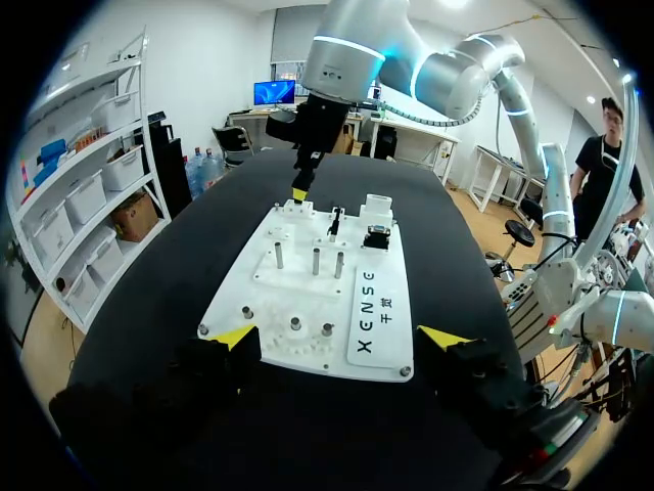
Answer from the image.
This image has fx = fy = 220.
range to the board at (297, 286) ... 0.27 m
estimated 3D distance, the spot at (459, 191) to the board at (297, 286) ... 3.52 m
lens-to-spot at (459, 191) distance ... 2.98 m
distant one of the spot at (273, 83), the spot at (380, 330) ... the spot at (273, 83)
